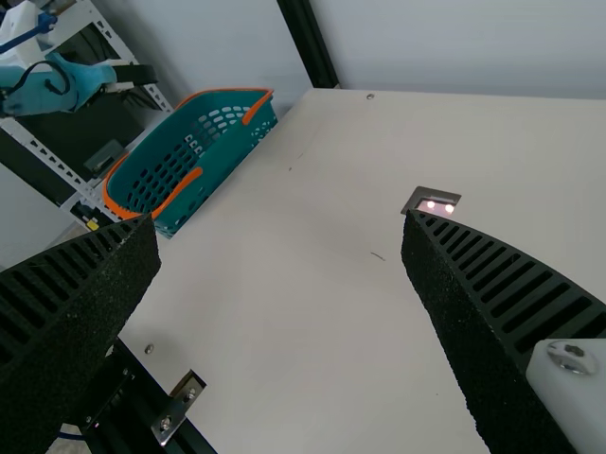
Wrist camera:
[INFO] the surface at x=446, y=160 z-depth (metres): 0.516
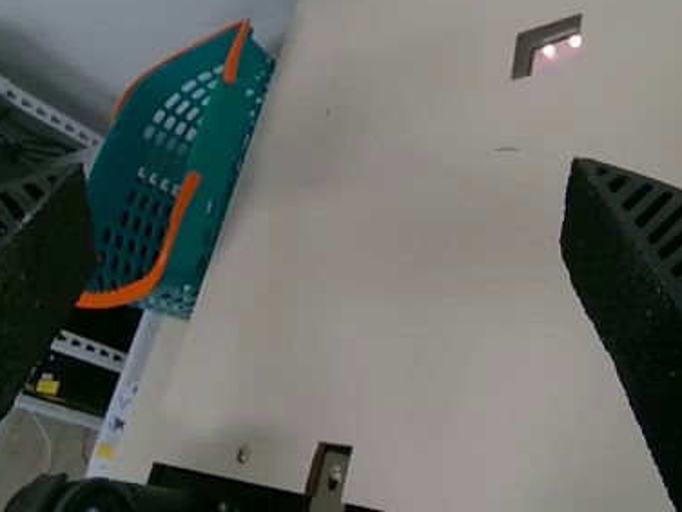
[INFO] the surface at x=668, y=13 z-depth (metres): 0.506
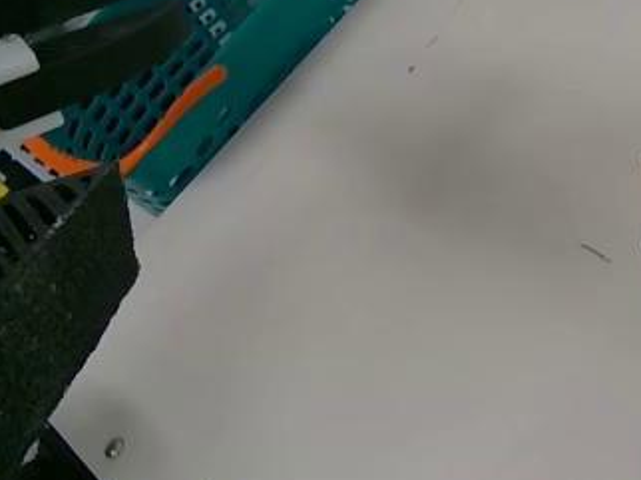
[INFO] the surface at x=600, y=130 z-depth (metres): 0.496
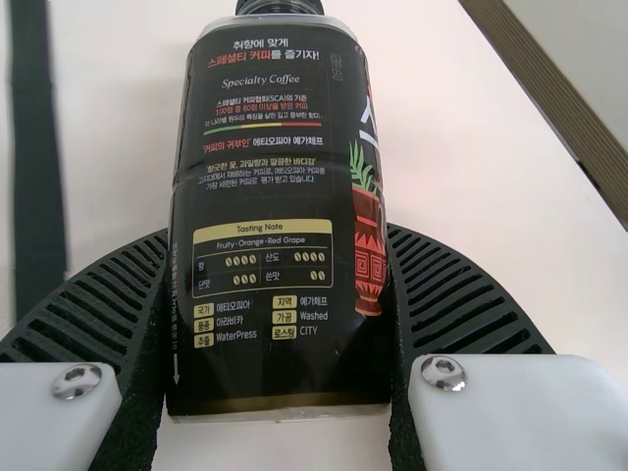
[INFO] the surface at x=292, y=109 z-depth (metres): 0.096
